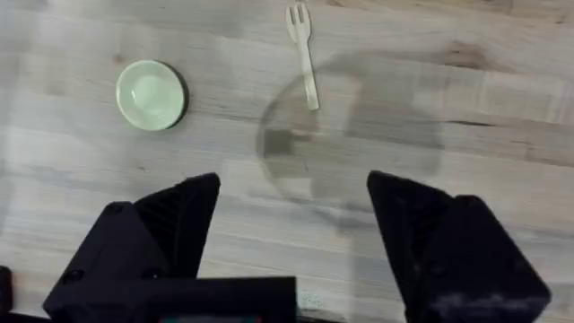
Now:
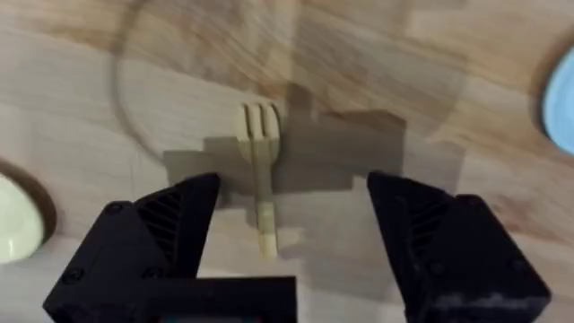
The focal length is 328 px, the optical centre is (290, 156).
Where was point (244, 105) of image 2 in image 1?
[288, 8]
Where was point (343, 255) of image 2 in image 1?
[363, 105]
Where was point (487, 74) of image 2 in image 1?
out of view
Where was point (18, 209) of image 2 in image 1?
[172, 91]
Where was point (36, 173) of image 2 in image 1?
[181, 70]
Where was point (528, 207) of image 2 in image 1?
[479, 48]
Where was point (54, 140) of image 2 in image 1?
[192, 47]
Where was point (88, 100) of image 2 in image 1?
[210, 20]
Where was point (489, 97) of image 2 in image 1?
out of view
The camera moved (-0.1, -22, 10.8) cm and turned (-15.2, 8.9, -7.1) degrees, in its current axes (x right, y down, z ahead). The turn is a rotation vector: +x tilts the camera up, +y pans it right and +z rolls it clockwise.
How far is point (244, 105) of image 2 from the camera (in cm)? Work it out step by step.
In image 1: (288, 8)
Lens distortion: small
Without the rotation = (288, 8) rotated by (15.2, -8.9, 7.1) degrees = (259, -119)
Parallax in y = -119 - 105 = -224 px
Pixels from centre = -119 - 156 = -275 px
Depth = (focal length × move down - pixels from centre × move ahead) / parallax = (328 × (-22) - (-275) × 10.8) / (-224) = (-7216 - (-2970)) / (-224) = -4246 / (-224) = 19.0 cm
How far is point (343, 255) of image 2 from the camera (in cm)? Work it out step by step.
In image 1: (363, 105)
Lens distortion: small
Without the rotation = (363, 105) rotated by (15.2, -8.9, 7.1) degrees = (326, 19)
Parallax in y = 19 - 255 = -236 px
Pixels from centre = 19 - 156 = -137 px
Depth = (focal length × move down - pixels from centre × move ahead) / parallax = (328 × (-22) - (-137) × 10.8) / (-236) = (-7216 - (-1479.6)) / (-236) = -5736.4 / (-236) = 24.3 cm
